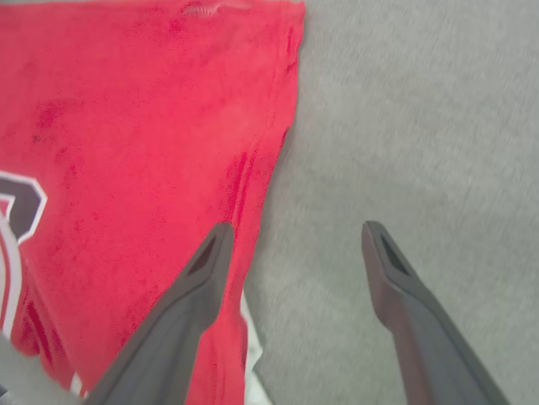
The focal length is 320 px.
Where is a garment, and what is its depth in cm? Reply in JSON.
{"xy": [85, 119], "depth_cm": 21.7}
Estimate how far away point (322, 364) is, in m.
0.194
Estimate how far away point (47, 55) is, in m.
0.226
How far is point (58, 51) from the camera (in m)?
0.226
